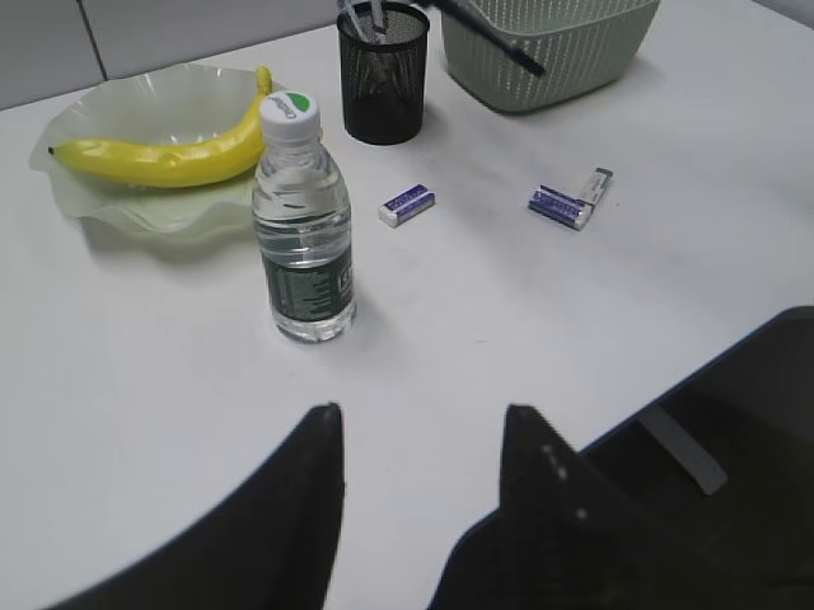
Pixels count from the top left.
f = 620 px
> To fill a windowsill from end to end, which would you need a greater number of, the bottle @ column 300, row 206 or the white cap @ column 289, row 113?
the white cap
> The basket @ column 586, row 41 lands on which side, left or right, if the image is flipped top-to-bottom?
right
